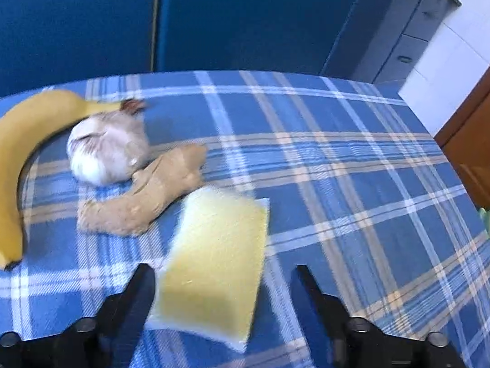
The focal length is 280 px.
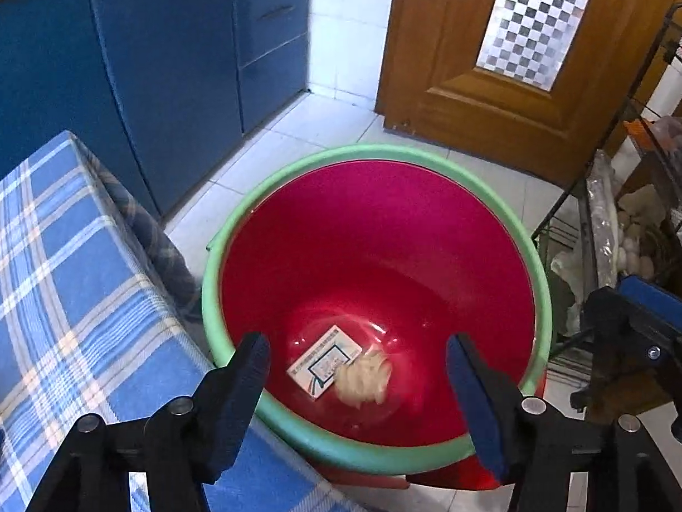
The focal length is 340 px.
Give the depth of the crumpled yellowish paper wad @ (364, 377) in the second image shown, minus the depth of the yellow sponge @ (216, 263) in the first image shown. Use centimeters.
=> 25.3 centimetres
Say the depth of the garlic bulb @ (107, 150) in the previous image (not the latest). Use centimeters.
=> around 15.5 centimetres
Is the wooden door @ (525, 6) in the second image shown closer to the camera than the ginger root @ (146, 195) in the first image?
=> no
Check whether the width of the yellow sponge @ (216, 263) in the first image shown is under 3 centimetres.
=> no
